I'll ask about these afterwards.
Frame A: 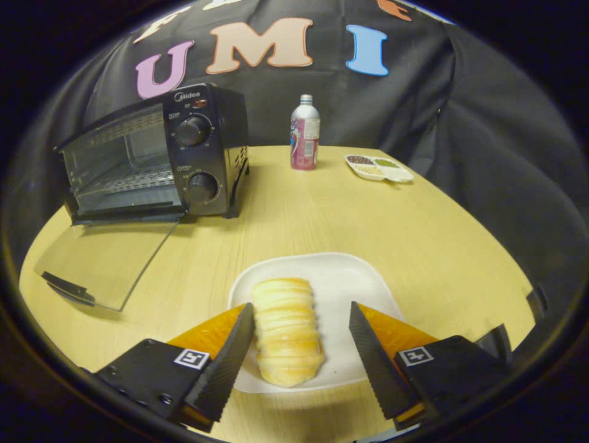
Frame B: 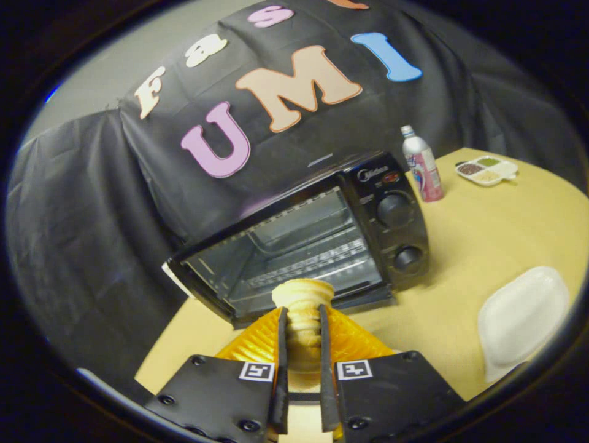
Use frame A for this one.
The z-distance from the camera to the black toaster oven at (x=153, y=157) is 37.3 cm.
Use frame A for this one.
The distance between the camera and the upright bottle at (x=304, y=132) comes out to 39.5 cm.
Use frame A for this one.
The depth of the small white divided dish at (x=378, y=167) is 45.4 cm.
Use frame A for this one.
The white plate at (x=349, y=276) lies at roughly 18.8 cm from the camera.
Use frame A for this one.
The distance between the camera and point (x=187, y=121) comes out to 16.3 cm.
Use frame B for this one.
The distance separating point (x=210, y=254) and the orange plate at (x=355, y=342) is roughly 29.4 cm.
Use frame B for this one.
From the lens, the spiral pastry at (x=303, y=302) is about 13.2 cm away.
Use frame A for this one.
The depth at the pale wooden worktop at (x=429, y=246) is 23.5 cm.
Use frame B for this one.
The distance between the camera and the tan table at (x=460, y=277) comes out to 19.6 cm.
